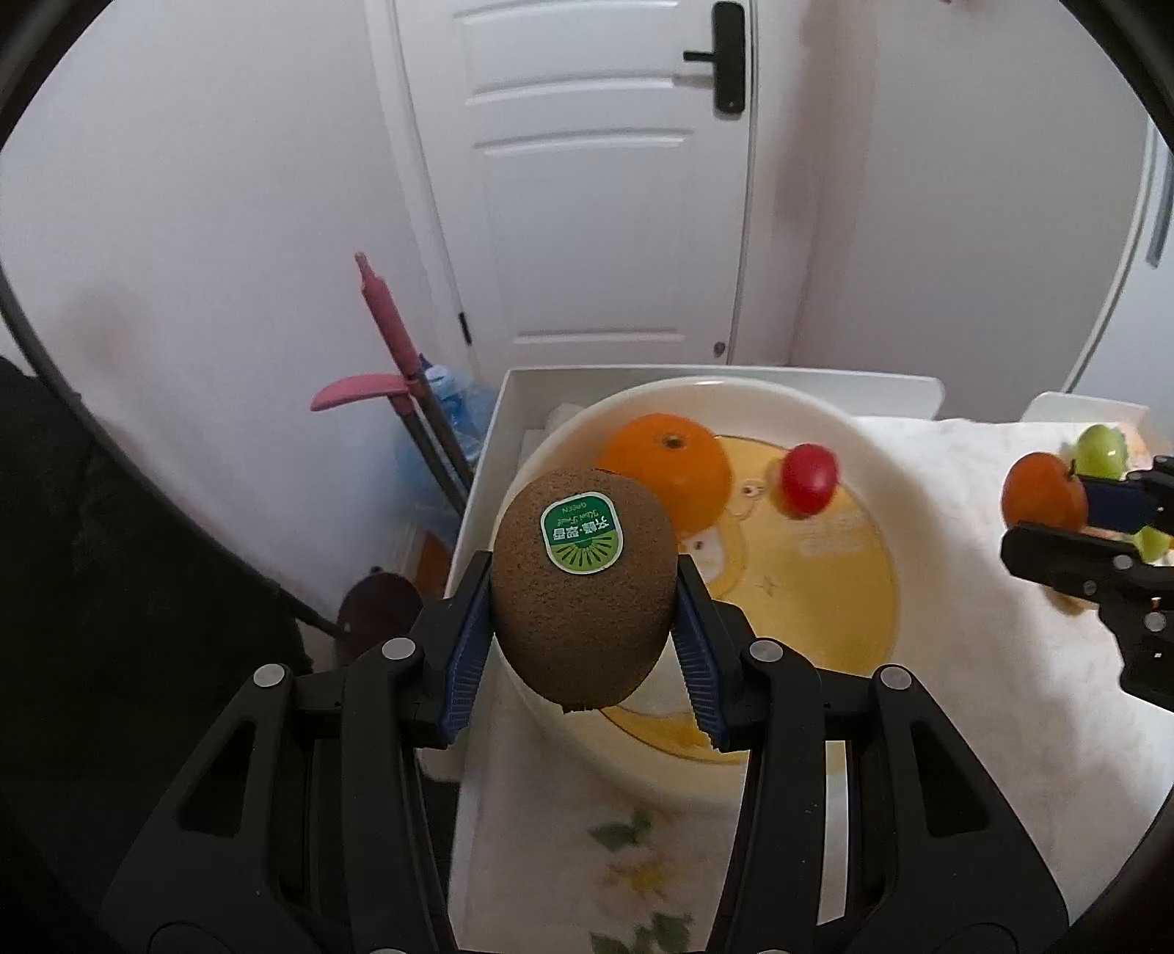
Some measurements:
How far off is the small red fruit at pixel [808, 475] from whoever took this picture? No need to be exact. 19 centimetres
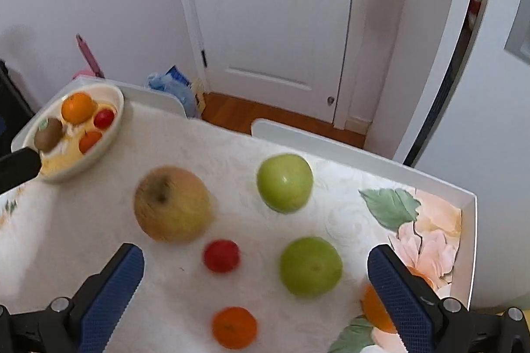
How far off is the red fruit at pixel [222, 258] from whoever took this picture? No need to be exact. 22 centimetres
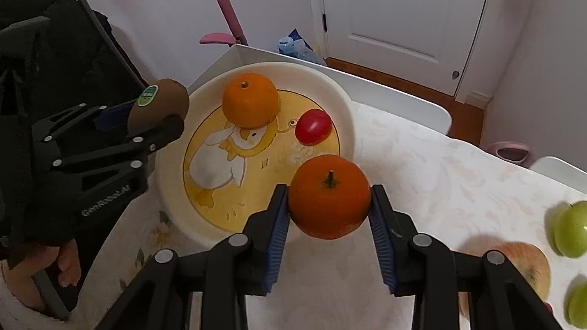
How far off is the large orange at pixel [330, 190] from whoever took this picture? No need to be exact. 10 centimetres
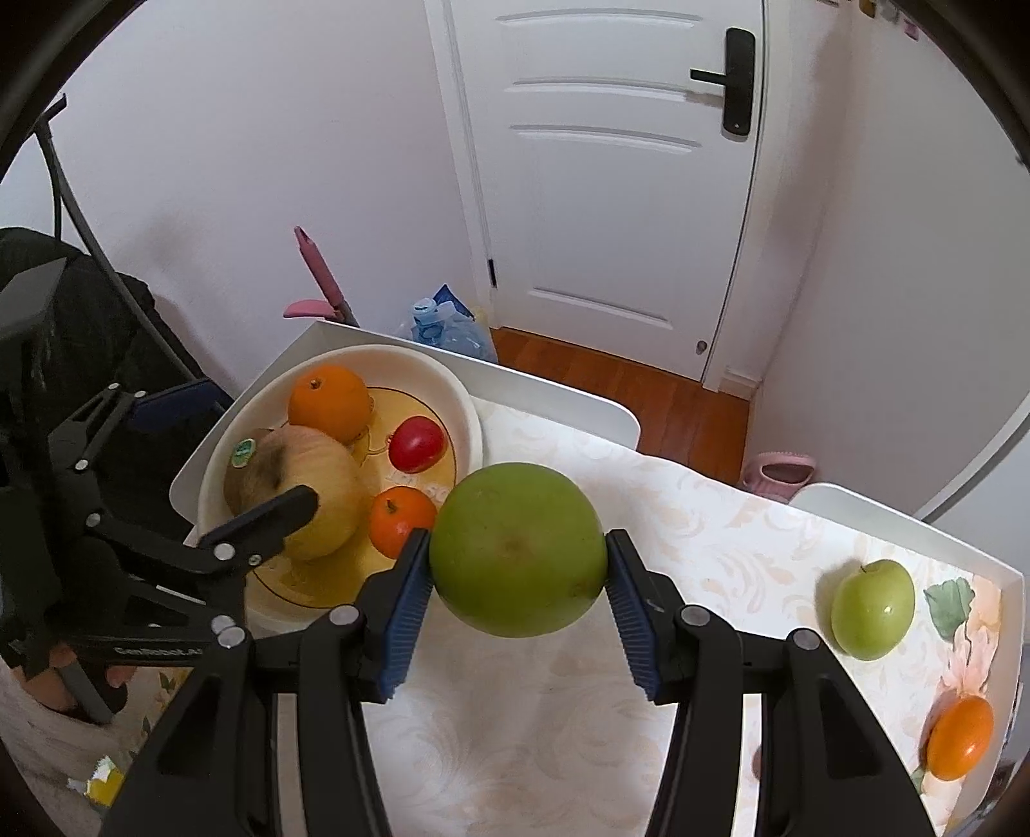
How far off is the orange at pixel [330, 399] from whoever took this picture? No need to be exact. 22 centimetres
